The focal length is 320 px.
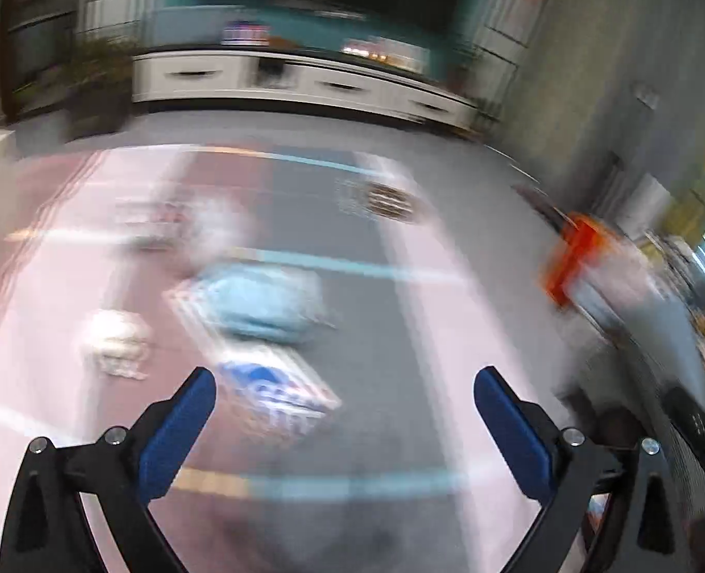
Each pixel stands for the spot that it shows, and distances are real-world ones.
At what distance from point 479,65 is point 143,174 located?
2441 millimetres

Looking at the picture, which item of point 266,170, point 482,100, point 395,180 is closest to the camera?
point 266,170

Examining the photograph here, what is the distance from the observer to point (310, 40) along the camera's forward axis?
1.505 meters

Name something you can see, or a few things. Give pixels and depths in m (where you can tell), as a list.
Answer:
- white TV cabinet (303, 83): 1.495 m
- patterned table (407, 321): 0.287 m
- light blue bag (257, 300)

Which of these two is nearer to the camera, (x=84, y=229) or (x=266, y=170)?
(x=84, y=229)

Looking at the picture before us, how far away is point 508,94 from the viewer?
2.076 m

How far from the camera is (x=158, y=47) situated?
1.088 m

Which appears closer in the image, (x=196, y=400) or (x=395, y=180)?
(x=196, y=400)

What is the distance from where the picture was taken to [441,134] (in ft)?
6.801

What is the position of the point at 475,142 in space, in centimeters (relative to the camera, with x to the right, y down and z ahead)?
(101.4, -117.1, 227.1)

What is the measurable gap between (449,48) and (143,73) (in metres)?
1.955

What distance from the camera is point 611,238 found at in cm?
88.7

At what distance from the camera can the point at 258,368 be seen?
0.643ft

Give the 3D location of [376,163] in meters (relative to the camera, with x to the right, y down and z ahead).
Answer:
(0.039, -0.197, 0.483)

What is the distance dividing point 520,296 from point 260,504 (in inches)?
45.14

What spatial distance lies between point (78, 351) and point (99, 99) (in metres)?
1.631

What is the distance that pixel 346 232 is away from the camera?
13.62 inches

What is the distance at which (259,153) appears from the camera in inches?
16.27
